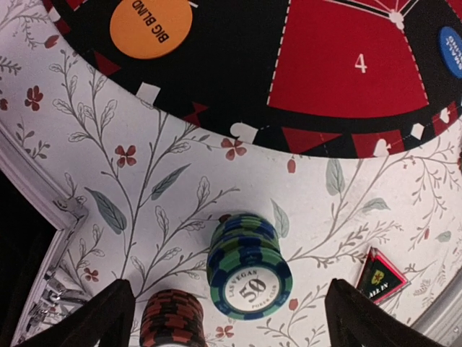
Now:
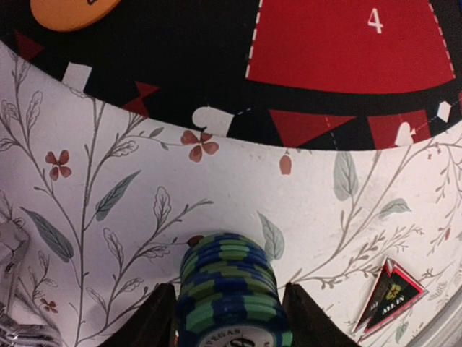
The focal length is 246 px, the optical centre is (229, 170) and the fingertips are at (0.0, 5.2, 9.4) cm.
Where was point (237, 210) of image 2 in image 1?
[256, 196]
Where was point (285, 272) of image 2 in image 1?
[289, 249]
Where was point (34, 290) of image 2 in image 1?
[80, 260]
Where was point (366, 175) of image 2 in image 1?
[351, 177]
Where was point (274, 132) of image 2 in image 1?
[284, 143]
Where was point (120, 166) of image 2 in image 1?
[175, 160]
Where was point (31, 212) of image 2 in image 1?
[94, 191]
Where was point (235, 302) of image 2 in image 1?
[254, 249]
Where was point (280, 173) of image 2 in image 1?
[287, 171]
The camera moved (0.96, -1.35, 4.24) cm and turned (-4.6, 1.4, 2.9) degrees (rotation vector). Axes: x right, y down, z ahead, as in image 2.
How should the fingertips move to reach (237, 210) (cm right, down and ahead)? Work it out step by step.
In image 1: (256, 196)
Lens distortion: small
With the camera's turn undone = (256, 196) rotated by (4.6, -1.4, -2.9) degrees = (251, 175)
Parallax in y = 175 - 210 = -35 px
Pixels from centre = 175 - 170 = 5 px
Depth = (focal length * move down - pixels from centre * move ahead) / parallax = (246 * (-1.35) - 5 * 4.24) / (-35) = (-332.1 - 21.2) / (-35) = -353.3 / (-35) = 10.1 cm
Right of the camera = (x - centre x) * depth / focal length = (237 - 229) * 10.1 / 246 = 0.3 cm
Down from the camera = (y - centre y) * depth / focal length = (210 - 170) * 10.1 / 246 = 1.6 cm
Offset = (right, down, depth) - fingertips = (0.3, 1.6, 10.1) - (0.0, 5.2, 9.4) = (0.3, -3.6, 0.7) cm
Would closing now pinch that exact spot? no
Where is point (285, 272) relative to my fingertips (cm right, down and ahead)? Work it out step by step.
In image 1: (289, 249)
Lens distortion: large, but it has little effect on this depth
With the camera's turn undone = (289, 249) rotated by (4.6, -1.4, -2.9) degrees = (285, 224)
Parallax in y = 224 - 272 = -48 px
Pixels from centre = 224 - 170 = 54 px
Depth = (focal length * move down - pixels from centre * move ahead) / parallax = (246 * (-1.35) - 54 * 4.24) / (-48) = (-332.1 - 228.96) / (-48) = -561.06 / (-48) = 11.7 cm
Right of the camera: about 2.9 cm
Down from the camera: about 5.3 cm
Offset = (right, down, depth) - fingertips = (2.9, 5.3, 11.7) - (0.0, 5.2, 9.4) = (2.9, 0.1, 2.3) cm
Would closing now pinch that exact spot? no
